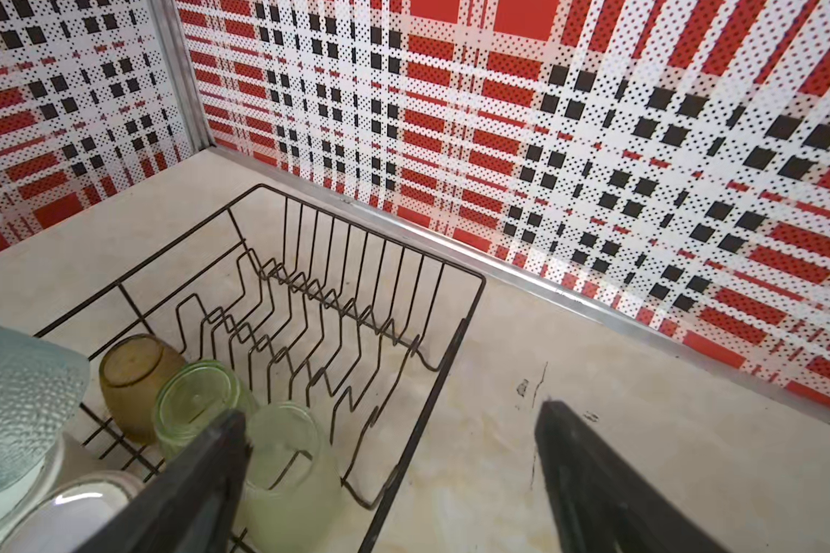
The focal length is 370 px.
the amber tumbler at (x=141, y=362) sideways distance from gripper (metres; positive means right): -0.22
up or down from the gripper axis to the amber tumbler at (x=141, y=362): down
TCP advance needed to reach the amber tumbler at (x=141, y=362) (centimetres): 17
